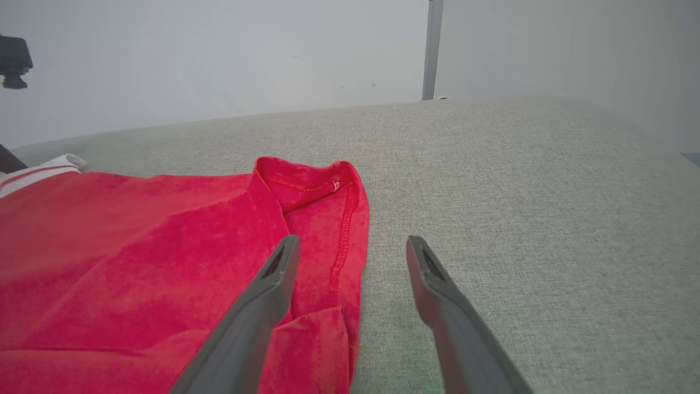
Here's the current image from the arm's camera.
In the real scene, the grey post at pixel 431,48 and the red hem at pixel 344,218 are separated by 0.512 m, point to point.
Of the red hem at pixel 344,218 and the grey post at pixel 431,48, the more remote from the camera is the grey post.
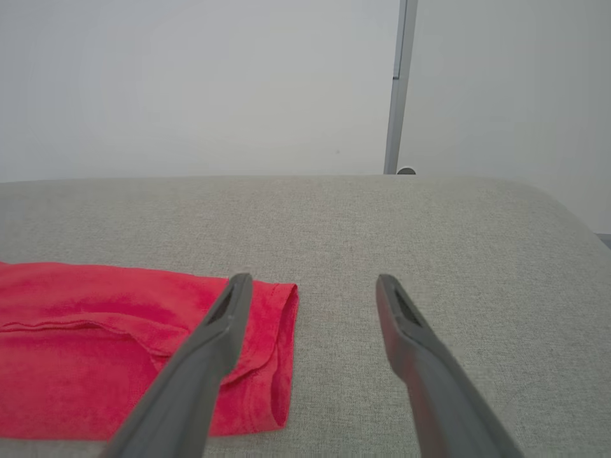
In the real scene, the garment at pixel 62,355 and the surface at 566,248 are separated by 0.452 m, point to point.
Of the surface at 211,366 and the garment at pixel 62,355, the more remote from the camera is the garment at pixel 62,355.
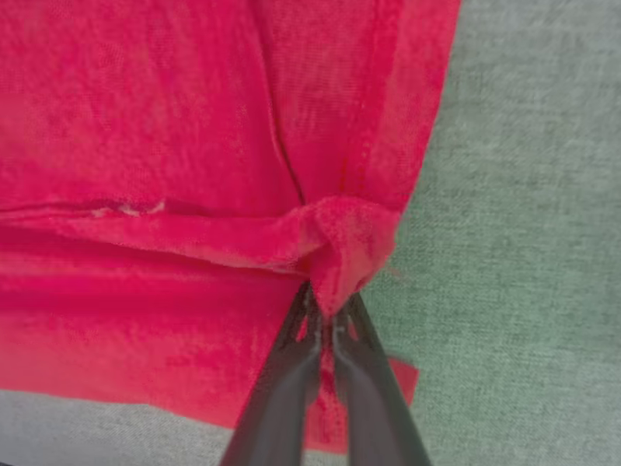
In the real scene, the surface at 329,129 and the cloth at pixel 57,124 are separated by 0.072 m, point to point.
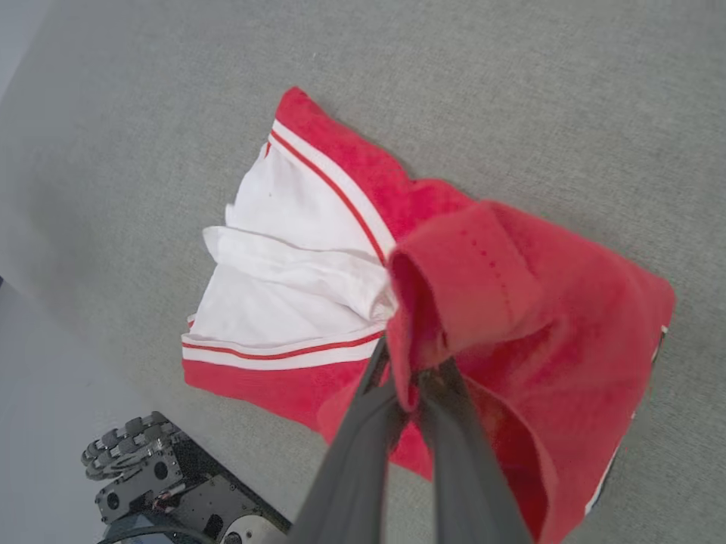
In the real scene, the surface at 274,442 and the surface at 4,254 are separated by 0.344 m, point to point.
